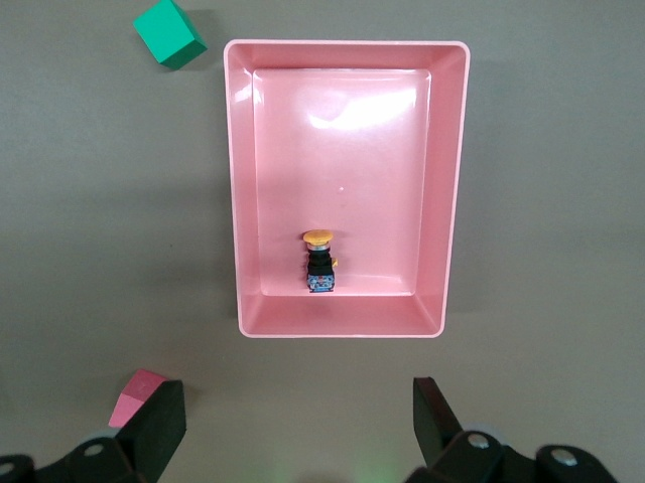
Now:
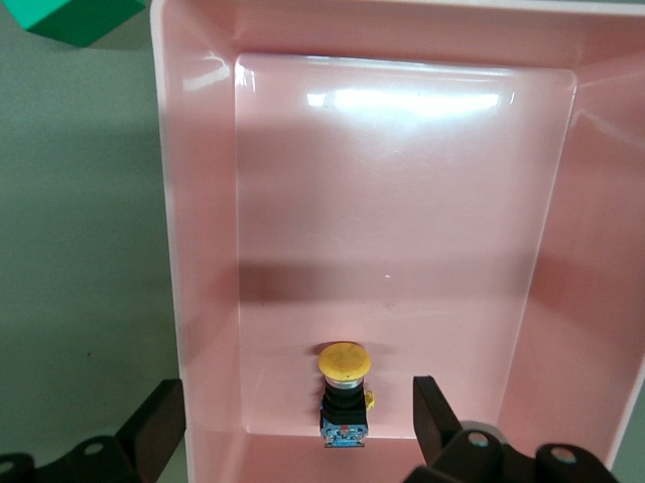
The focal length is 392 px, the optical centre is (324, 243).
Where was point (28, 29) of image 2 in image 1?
[159, 63]
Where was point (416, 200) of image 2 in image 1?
[352, 143]
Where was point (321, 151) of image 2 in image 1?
[299, 118]
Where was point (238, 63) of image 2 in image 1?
[254, 74]
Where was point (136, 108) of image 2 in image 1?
[202, 99]
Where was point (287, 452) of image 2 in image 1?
[288, 302]
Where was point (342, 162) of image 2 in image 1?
[311, 124]
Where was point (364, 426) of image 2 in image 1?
[332, 276]
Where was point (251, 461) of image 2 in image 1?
[267, 305]
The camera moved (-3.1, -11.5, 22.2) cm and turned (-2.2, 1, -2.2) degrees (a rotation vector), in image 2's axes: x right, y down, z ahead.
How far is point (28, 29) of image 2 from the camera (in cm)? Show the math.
Match in image 1: (159, 63)
Lens distortion: small
Without the rotation = (159, 63) rotated by (2.2, -1, 2.2) degrees = (155, 36)
Parallax in x = 155 - 28 = 127 px
Pixels from centre = 155 - 324 = -169 px
Depth = (focal length * move right - pixels from centre * move ahead) / parallax = (392 * (-3.1) - (-169) * 22.2) / 127 = (-1215.2 - (-3751.8)) / 127 = 2536.6 / 127 = 20.0 cm
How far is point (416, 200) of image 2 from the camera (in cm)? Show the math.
Match in image 1: (352, 143)
Lens distortion: small
Without the rotation = (352, 143) rotated by (2.2, -1, 2.2) degrees = (350, 128)
Parallax in y = 128 - 200 = -72 px
Pixels from centre = 128 - 243 = -115 px
Depth = (focal length * move down - pixels from centre * move ahead) / parallax = (392 * (-11.5) - (-115) * 22.2) / (-72) = (-4508 - (-2553)) / (-72) = -1955 / (-72) = 27.2 cm
